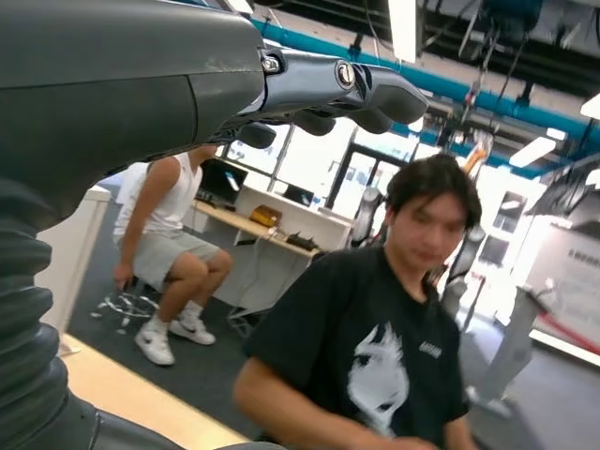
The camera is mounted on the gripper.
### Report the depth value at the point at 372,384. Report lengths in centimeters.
Around 78.7 cm

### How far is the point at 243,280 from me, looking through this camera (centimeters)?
Around 292.7 cm

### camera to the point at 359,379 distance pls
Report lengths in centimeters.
Around 78.5 cm

